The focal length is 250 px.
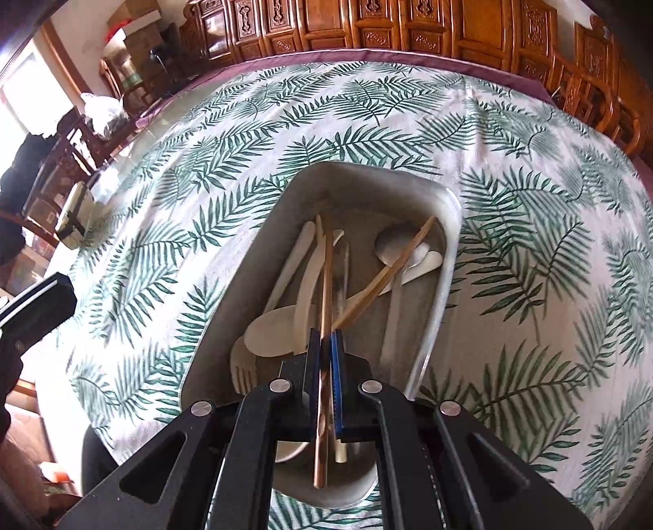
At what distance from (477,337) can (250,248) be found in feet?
0.560

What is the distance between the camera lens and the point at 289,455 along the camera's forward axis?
11.7 cm

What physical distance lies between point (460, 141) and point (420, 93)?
0.478ft

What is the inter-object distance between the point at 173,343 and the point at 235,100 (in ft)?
1.581

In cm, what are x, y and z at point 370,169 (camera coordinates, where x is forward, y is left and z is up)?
(17.2, -3.4, 7.8)

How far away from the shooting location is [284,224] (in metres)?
0.183

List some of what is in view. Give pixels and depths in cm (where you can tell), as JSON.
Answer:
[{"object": "small box", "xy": [73, 215]}, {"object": "grey metal tray", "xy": [447, 261]}, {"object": "metal spoon", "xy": [394, 244], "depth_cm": 19.3}, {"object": "fork", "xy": [244, 369], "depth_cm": 15.6}, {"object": "wooden chopstick", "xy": [326, 277]}]

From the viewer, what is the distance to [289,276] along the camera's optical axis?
0.195 meters

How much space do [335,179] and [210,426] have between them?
0.596 feet

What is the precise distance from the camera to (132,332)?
212 millimetres

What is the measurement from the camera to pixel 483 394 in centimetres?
13.7

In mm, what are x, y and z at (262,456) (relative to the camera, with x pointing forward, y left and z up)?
(51, 16, -47)

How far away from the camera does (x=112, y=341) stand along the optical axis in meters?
0.213

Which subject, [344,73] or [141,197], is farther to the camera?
[344,73]

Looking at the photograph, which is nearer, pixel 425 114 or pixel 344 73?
pixel 425 114

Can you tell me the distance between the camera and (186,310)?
0.688ft

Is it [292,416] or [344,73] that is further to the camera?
[344,73]

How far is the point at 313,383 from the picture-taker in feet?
0.278
